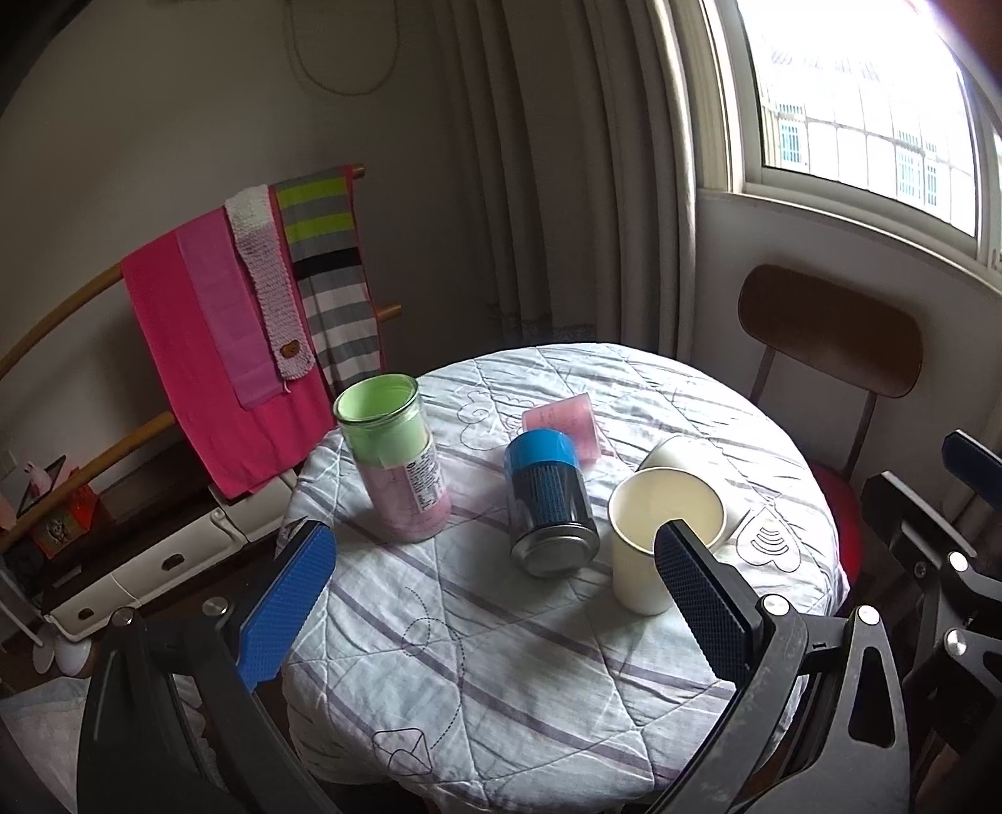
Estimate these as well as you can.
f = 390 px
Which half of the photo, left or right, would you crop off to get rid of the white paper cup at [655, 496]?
Right
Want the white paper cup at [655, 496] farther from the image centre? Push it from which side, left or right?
Left
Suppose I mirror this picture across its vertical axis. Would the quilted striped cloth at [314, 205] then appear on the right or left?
Right
